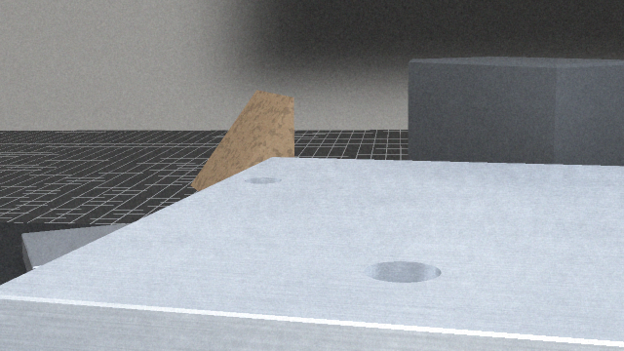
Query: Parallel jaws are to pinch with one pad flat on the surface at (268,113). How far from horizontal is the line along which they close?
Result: 38°
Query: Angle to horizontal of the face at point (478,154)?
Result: 90°
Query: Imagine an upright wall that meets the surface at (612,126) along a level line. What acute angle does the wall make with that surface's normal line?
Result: 90°
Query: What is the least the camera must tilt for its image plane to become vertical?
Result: 10°
